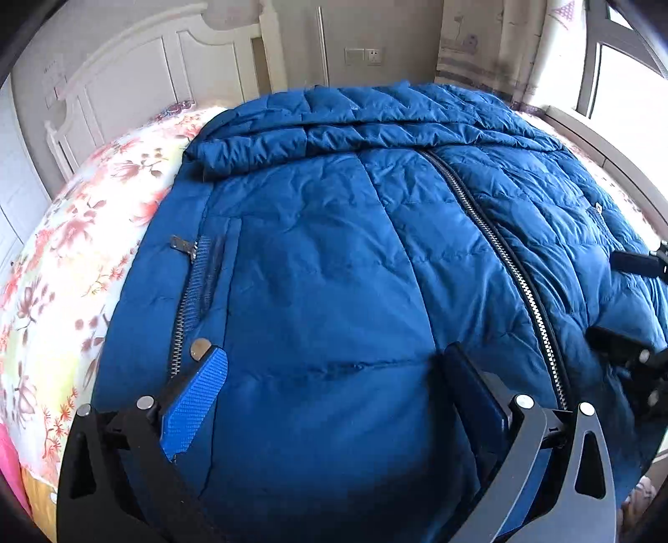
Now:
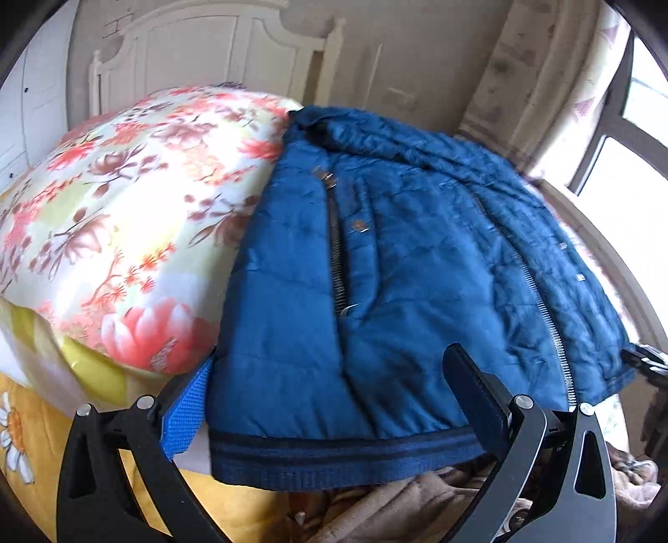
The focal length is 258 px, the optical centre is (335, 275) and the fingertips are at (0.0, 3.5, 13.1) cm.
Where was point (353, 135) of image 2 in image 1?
[232, 150]
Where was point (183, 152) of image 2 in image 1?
[69, 263]
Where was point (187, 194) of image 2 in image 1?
[76, 319]
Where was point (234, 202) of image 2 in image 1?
[109, 316]
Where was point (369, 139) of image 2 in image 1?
[258, 144]
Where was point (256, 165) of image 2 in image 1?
[140, 240]
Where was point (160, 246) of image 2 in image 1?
[66, 394]
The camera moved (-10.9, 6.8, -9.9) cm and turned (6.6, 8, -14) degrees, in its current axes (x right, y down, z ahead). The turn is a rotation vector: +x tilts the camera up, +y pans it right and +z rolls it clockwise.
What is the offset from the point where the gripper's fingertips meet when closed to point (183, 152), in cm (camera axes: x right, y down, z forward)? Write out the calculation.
Match in image 1: (69, 263)
Lens distortion: too large to triangulate
Depth by eye ≈ 22.0 cm
Right of the camera ≈ -16.6 cm
Down from the camera ≈ -13.4 cm
From the fingertips = (right, down, depth) − fingertips = (-16.6, -13.4, 22.0) − (0.0, 3.5, 13.1) = (-16.6, -16.9, 8.9) cm
Between the fingers? no
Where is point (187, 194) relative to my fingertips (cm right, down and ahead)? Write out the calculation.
Match in image 1: (76, 319)
Lens distortion: too large to triangulate
Depth by eye ≈ 20.1 cm
Right of the camera ≈ -13.7 cm
Down from the camera ≈ -7.6 cm
From the fingertips = (right, down, depth) − fingertips = (-13.7, -7.6, 20.1) − (0.0, 3.5, 13.1) = (-13.7, -11.1, 7.0) cm
Between the fingers? no
